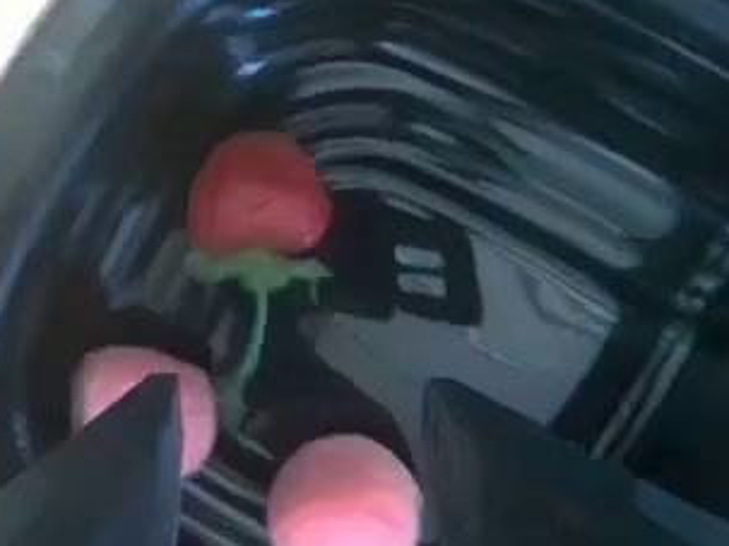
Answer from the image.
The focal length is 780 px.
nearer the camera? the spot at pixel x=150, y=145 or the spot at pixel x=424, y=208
the spot at pixel x=150, y=145
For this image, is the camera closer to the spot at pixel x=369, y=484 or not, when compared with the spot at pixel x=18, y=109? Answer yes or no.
no
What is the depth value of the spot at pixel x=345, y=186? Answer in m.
0.165 m
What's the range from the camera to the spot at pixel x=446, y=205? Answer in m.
0.169 m
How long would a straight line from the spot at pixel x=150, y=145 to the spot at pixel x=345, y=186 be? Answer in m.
0.044 m
